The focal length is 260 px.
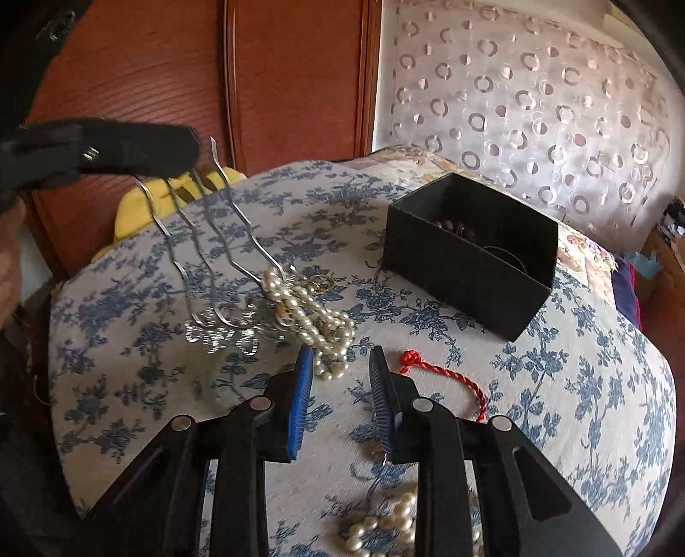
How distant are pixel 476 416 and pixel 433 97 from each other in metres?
2.212

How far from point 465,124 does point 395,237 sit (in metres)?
2.013

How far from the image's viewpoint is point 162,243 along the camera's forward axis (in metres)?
0.249

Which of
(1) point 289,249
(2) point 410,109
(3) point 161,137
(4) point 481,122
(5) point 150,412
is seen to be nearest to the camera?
(3) point 161,137

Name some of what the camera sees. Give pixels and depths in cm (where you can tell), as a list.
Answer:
- pearl strand (313, 317)
- open black box (471, 253): 15.3 cm
- silver hair comb (214, 274): 21.1 cm
- wooden wardrobe (193, 64)
- red cord bracelet (454, 377)

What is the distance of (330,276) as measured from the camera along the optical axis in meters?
0.211

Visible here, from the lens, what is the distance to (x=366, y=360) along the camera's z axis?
15.8 cm

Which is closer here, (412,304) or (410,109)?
(412,304)

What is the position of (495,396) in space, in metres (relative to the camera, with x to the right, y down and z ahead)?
(0.098, 0.068, 0.137)

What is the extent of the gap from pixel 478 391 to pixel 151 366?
218 mm

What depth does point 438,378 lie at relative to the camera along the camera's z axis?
148mm

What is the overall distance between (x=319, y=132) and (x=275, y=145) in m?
0.243

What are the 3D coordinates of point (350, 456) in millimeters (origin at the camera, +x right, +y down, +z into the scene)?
(5, 86, 117)

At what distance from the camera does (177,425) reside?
0.061 m

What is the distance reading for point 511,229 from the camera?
221mm

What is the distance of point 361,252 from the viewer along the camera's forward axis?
23.3 cm

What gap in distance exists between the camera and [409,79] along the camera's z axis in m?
1.573

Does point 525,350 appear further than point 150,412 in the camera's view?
Yes
